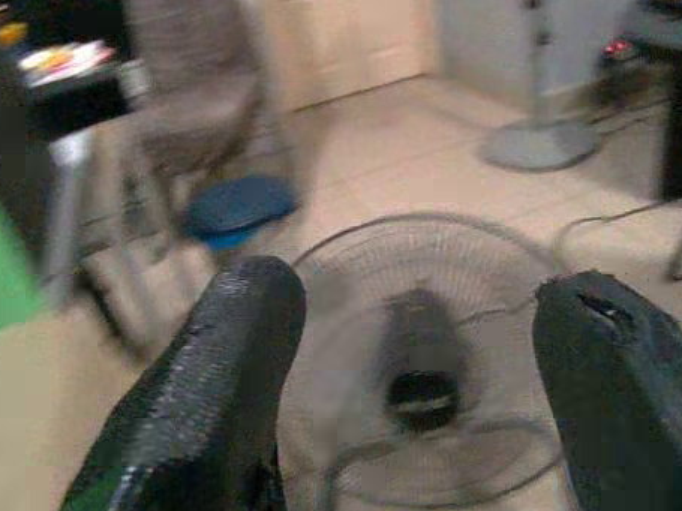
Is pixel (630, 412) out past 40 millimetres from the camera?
Yes.
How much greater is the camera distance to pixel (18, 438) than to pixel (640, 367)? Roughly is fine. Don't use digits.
Two hundred twenty-two millimetres.
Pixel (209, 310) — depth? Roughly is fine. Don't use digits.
Eighty-one millimetres.
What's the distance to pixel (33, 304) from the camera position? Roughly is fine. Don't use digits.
Three hundred sixty-two millimetres.
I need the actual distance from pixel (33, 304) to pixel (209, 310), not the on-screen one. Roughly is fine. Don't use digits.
Three hundred twenty-five millimetres.
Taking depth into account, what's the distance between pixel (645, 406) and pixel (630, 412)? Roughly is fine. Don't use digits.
Three millimetres.
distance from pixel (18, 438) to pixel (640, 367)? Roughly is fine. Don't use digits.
Two hundred ninety-six millimetres.
